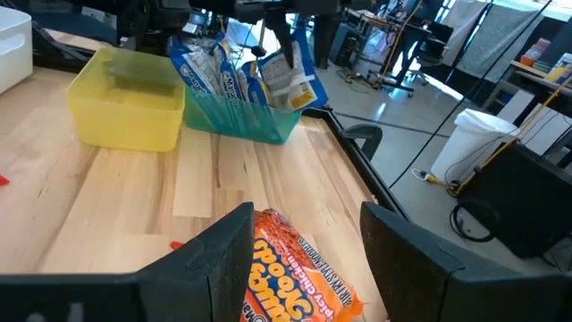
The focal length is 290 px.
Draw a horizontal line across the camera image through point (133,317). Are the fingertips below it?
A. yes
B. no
B. no
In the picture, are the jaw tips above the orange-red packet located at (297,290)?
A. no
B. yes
B. yes
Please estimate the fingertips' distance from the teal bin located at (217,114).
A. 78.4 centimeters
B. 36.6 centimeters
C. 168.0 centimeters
B. 36.6 centimeters
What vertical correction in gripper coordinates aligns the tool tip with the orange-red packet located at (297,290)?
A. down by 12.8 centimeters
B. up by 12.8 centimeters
A. down by 12.8 centimeters
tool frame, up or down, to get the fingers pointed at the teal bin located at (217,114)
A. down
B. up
A. down
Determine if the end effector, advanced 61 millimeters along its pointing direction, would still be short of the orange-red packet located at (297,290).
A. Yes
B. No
A. Yes
